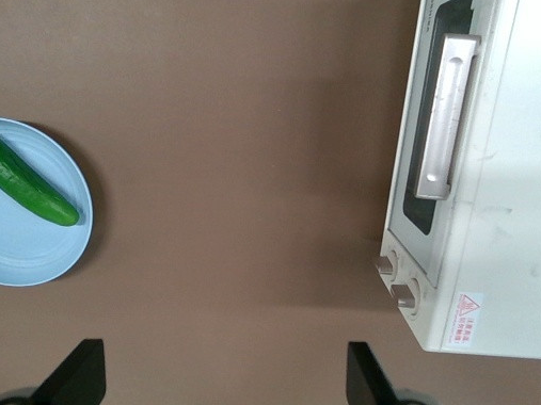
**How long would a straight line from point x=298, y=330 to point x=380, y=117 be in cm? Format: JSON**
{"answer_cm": 32.2}

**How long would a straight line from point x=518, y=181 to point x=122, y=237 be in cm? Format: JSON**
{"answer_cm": 46.4}

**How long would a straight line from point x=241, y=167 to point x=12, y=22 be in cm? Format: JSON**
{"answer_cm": 32.5}

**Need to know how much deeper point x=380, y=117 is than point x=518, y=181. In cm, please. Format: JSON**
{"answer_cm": 19.0}

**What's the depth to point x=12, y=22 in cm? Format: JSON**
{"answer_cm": 47.8}

